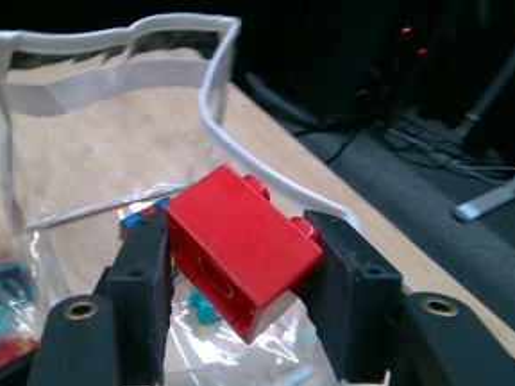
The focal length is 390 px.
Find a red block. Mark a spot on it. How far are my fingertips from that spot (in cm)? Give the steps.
Where the fingertips would meet: pixel (235, 237), depth ≈ 11.2 cm
Red block: pixel (238, 251), depth ≈ 8.4 cm
Forward = object depth - fingertip depth = 8.4 - 11.2 = -2.8 cm
Right of the fingertips ≈ -0.2 cm
Down from the fingertips ≈ 0.1 cm
Total distance = sqrt(forward^2 + right^2 + down^2) = sqrt((-2.8)^2 + (-0.2)^2 + 0.1^2) = 2.8 cm
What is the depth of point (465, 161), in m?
1.817
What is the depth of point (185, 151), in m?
0.501
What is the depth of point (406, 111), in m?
2.065
